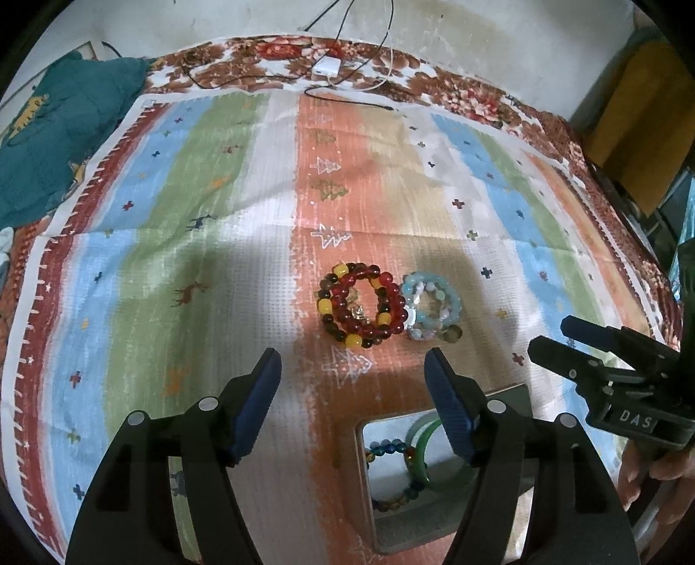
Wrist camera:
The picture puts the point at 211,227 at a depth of 9.6 inches.
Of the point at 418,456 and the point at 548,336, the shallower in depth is the point at 418,456.
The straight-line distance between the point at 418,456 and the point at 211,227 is 11.4 inches.
